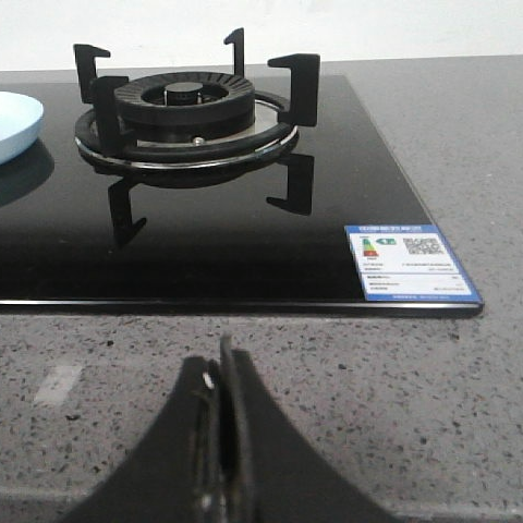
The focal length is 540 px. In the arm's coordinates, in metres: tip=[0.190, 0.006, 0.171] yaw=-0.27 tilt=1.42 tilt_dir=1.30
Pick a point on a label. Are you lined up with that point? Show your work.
Label: pixel (410, 263)
Where the gripper would land if it went straight down: below the picture
Error right in the picture ≈ 0.088 m
Error up in the picture ≈ 0.129 m
Picture right, in the arm's axes = (cos(yaw), sin(yaw)) = (cos(-0.27), sin(-0.27)) = (0.964, -0.267)
Picture up, in the arm's axes = (-sin(yaw), cos(yaw)) = (0.267, 0.964)
Move = error right * picture right + error up * picture up = 0.088 * (0.964, -0.267) + 0.129 * (0.267, 0.964) = (0.119, 0.101) m
Target = tip + move = (0.190, 0.006) + (0.119, 0.101) = (0.309, 0.107) m
Length of the move = sqrt(0.119^2 + 0.101^2) = 0.156 m
Lined up (within 0.02 m)? 0.156 >= 0.02, so no
